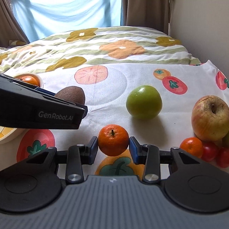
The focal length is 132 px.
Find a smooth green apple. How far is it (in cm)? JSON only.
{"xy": [144, 102], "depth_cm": 18.5}
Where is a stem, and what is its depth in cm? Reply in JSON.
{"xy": [112, 133], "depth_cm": 13.2}
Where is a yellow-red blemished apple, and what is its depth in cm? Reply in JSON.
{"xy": [211, 118], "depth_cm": 14.3}
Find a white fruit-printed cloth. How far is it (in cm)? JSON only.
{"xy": [110, 98], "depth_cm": 24.7}
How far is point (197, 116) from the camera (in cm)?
16.2
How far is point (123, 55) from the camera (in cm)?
71.6
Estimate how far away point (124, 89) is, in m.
0.26
